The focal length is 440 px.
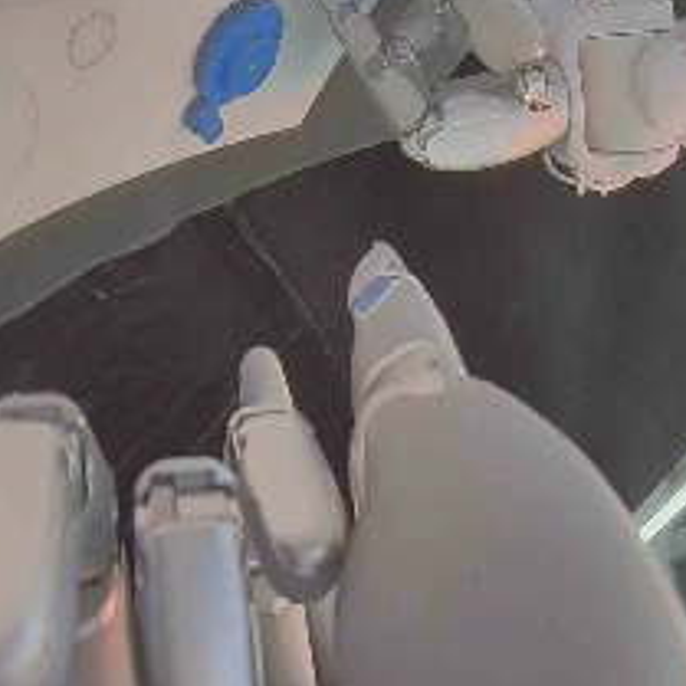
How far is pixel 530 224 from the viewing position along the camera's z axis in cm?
82.3

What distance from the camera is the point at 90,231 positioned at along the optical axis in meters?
0.27

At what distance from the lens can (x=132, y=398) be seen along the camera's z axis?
735 mm

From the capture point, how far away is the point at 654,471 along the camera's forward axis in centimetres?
97.4

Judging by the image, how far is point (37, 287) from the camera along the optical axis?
0.26 meters

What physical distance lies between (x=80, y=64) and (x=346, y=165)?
2.305 feet

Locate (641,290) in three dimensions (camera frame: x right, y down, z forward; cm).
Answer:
(63.6, -11.2, 82.1)

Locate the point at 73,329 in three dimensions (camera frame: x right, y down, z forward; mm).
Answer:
(-447, -30, 673)

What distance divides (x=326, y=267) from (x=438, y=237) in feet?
0.76

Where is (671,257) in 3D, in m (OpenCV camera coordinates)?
(0.689, -0.172, 0.782)

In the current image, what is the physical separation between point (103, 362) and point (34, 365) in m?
0.12

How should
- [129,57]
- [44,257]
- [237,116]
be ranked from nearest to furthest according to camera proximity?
1. [129,57]
2. [44,257]
3. [237,116]

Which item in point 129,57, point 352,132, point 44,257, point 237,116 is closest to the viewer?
point 129,57

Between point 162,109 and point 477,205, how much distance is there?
69.5 centimetres

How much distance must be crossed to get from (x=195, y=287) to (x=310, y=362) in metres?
0.27

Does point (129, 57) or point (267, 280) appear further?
point (267, 280)

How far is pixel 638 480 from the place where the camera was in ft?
3.25

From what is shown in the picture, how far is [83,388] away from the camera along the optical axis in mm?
677

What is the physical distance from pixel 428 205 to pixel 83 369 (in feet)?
2.17

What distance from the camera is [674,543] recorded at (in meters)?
2.48

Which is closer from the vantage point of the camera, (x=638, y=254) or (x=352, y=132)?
(x=352, y=132)

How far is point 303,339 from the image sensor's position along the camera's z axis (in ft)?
3.12

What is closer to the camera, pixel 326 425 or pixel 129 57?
pixel 129 57
